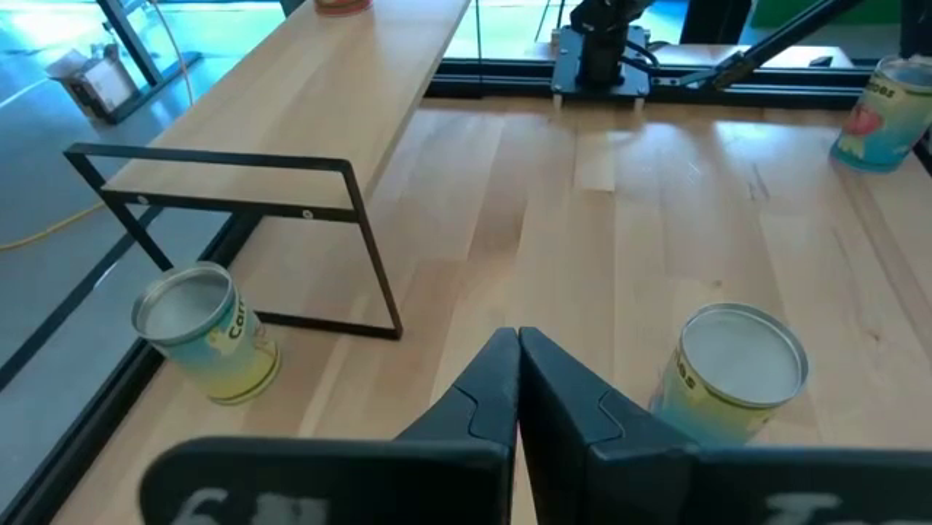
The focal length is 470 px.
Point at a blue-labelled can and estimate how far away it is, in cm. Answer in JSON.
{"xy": [195, 320], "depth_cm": 32.8}
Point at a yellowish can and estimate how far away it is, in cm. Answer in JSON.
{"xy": [736, 372], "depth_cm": 26.7}
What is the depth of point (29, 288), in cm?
162.5
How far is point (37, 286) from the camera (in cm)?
162.8
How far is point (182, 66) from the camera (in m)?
2.717
